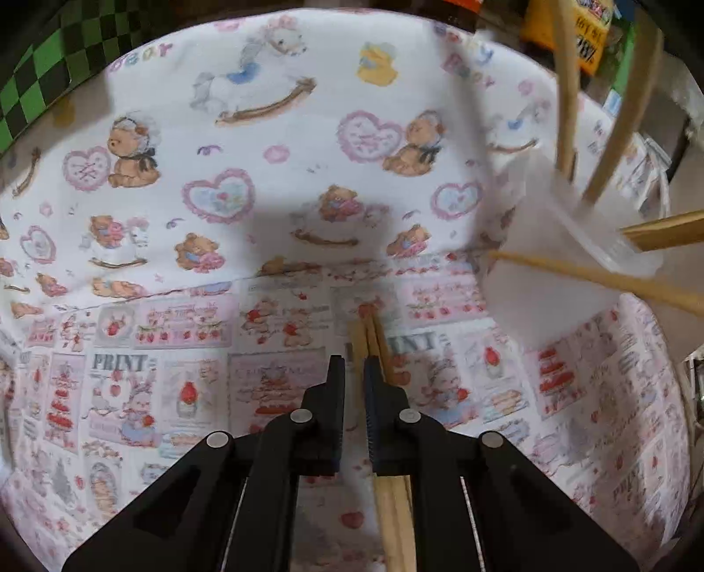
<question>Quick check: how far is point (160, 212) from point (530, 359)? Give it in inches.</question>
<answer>9.0</answer>
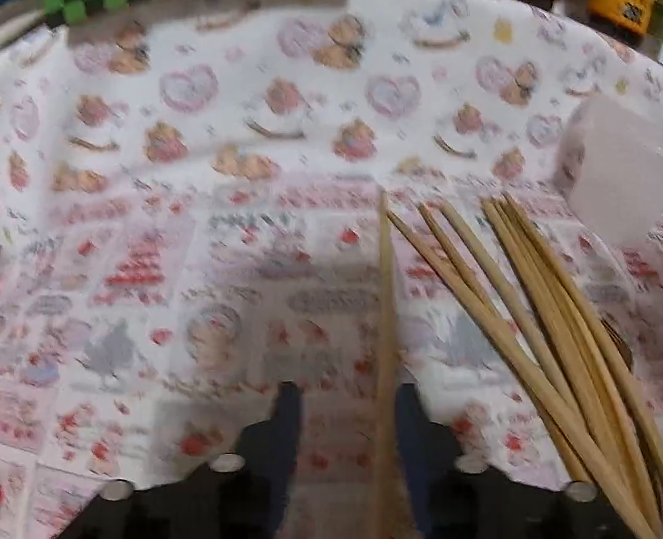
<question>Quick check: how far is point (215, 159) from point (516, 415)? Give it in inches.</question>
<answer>9.4</answer>
